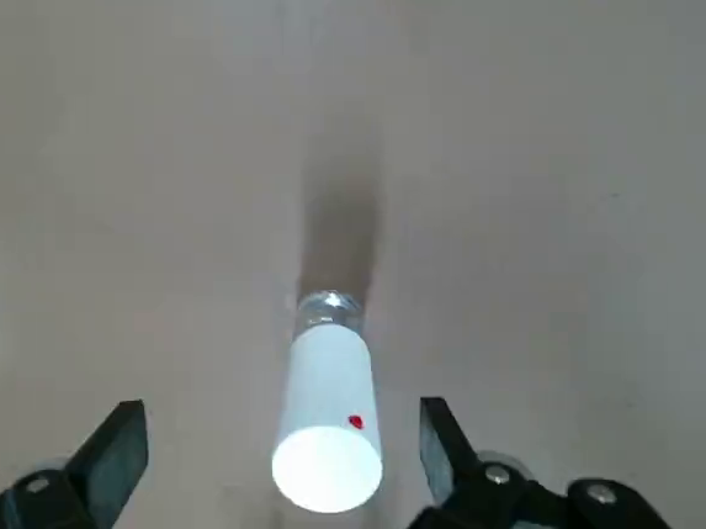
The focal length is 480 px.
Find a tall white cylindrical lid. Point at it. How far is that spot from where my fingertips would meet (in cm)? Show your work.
Where the fingertips would meet: pixel (287, 402), depth ≈ 15.6 cm
Tall white cylindrical lid: pixel (327, 455), depth ≈ 25.1 cm
Ahead = object depth − fingertip depth = 25.1 − 15.6 = 9.5 cm
Right of the fingertips ≈ 1.6 cm
Down from the fingertips ≈ 6.2 cm
Total distance = √(ahead² + right² + down²) = √(9.5² + 1.6² + 6.2²) = 11.5 cm
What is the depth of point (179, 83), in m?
0.37
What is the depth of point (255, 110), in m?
0.37
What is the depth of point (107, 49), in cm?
36.4
